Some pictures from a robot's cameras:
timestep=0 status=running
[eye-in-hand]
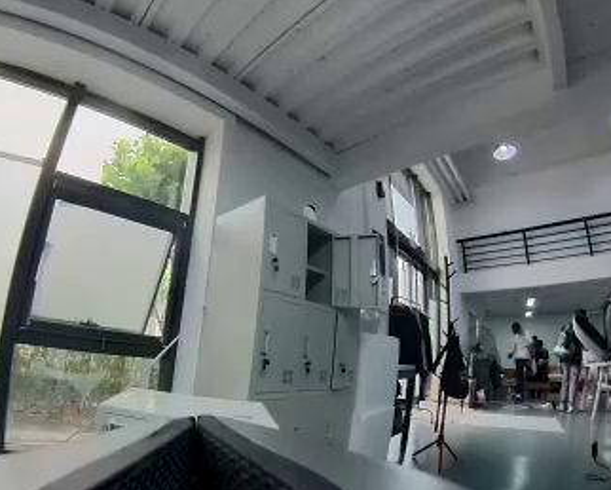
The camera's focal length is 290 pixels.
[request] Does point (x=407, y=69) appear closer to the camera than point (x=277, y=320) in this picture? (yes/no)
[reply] No.
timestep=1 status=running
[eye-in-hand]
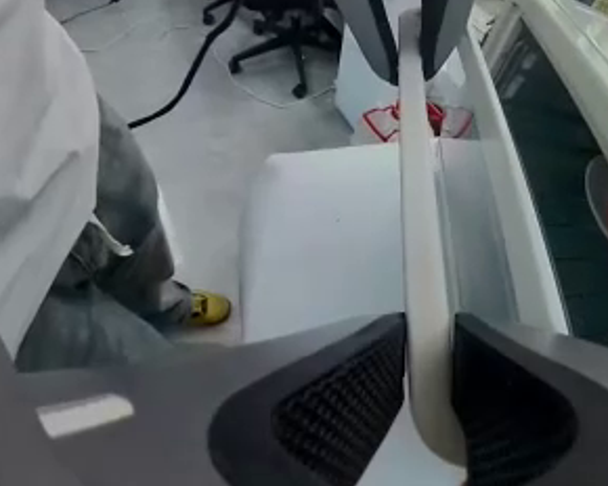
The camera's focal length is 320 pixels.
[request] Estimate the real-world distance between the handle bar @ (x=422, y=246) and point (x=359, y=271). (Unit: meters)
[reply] 0.22 m.
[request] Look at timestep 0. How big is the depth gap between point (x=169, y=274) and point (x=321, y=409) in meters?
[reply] 0.24 m.
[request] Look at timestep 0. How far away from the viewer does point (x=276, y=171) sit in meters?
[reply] 2.11 m.
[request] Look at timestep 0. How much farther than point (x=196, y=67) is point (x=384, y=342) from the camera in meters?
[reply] 0.37 m.
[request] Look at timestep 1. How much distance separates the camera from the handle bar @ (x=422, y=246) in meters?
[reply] 0.12 m.
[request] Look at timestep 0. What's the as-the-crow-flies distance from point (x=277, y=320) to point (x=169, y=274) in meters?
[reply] 0.84 m.
